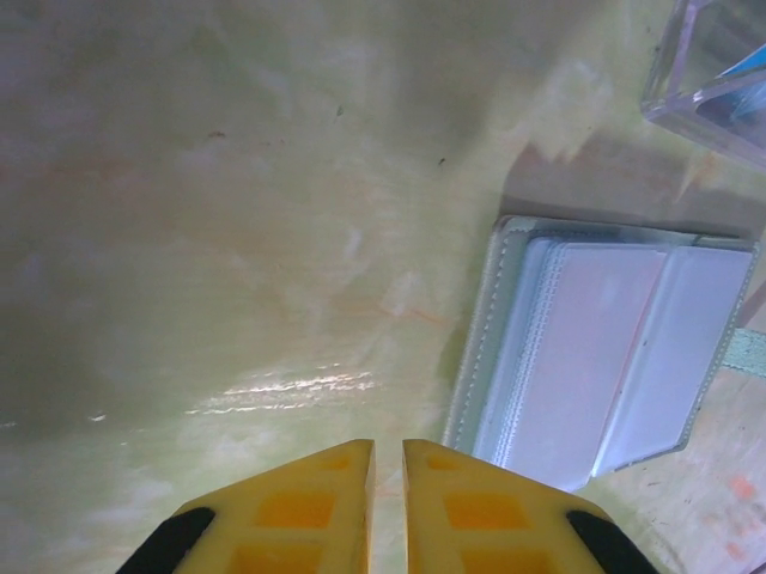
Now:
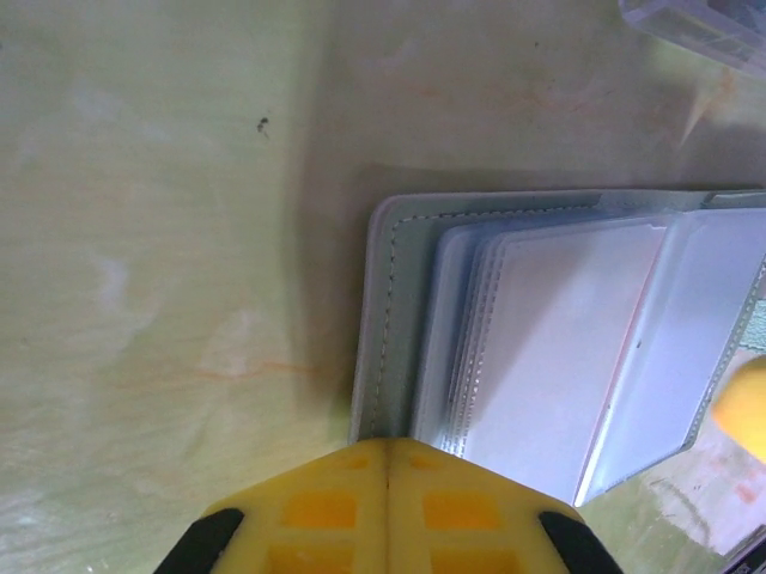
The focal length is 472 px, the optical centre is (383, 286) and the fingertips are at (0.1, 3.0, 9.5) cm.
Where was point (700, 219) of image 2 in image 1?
[690, 252]
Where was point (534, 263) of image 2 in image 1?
[584, 265]
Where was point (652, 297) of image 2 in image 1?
[656, 307]
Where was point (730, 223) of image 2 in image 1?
[711, 258]
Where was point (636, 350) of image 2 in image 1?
[642, 348]
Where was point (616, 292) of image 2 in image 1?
[630, 297]
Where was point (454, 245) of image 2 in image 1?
[536, 248]
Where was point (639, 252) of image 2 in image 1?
[647, 270]
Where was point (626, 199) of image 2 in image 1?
[639, 233]
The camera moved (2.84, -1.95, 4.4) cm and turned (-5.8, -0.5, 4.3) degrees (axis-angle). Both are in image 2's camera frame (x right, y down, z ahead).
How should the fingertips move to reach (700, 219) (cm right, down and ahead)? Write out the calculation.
Same point in image 1: (690, 252)
Lens distortion: small
Without the rotation = (690, 252) rotated by (5.8, 0.5, -4.3) degrees = (695, 179)
Disparity in y = 179 - 219 = -40 px
Pixels from centre = 179 - 286 = -107 px
Depth = (focal length * move down - pixels from centre * move ahead) / disparity = (472 * (-1.95) - (-107) * 4.4) / (-40) = (-920.4 - (-470.8)) / (-40) = -449.6 / (-40) = 11.2 cm
Right of the camera = (x - centre x) * depth / focal length = (700 - 383) * 11.2 / 472 = 7.5 cm
Down from the camera = (y - centre y) * depth / focal length = (219 - 286) * 11.2 / 472 = -1.6 cm
From the fingertips = (right, down, depth) - fingertips = (7.5, -1.6, 11.2) - (0.1, 3.0, 9.5) = (7.4, -4.6, 1.7) cm
Between the fingers? no
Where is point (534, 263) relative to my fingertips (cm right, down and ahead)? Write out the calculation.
Same point in image 1: (584, 265)
Lens distortion: small
Without the rotation = (584, 265) rotated by (5.8, 0.5, -4.3) degrees = (587, 201)
Disparity in y = 201 - 263 = -62 px
Pixels from centre = 201 - 286 = -85 px
Depth = (focal length * move down - pixels from centre * move ahead) / disparity = (472 * (-1.95) - (-85) * 4.4) / (-62) = (-920.4 - (-374)) / (-62) = -546.4 / (-62) = 8.8 cm
Right of the camera = (x - centre x) * depth / focal length = (534 - 383) * 8.8 / 472 = 2.8 cm
Down from the camera = (y - centre y) * depth / focal length = (263 - 286) * 8.8 / 472 = -0.4 cm
From the fingertips = (right, down, depth) - fingertips = (2.8, -0.4, 8.8) - (0.1, 3.0, 9.5) = (2.7, -3.4, -0.7) cm
Between the fingers? no
